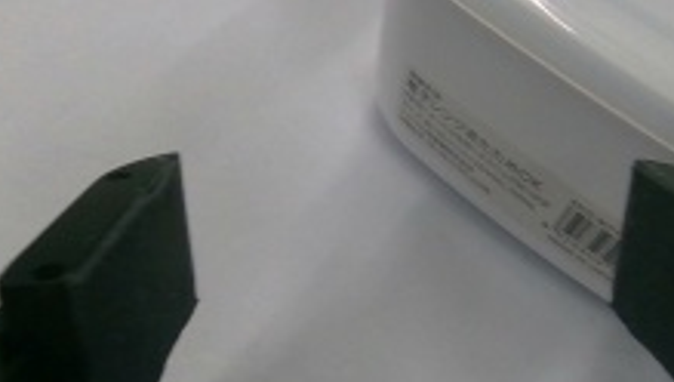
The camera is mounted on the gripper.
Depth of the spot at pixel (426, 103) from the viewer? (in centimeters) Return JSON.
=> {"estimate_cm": 14.1}
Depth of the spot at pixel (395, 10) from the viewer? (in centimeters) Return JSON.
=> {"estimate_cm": 13.7}
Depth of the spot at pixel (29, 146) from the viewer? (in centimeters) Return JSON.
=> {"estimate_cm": 15.6}
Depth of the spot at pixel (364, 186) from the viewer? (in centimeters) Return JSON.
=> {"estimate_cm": 15.7}
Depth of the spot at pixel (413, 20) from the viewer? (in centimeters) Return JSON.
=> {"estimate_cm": 13.1}
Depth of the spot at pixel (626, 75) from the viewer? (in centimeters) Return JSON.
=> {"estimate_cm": 10.0}
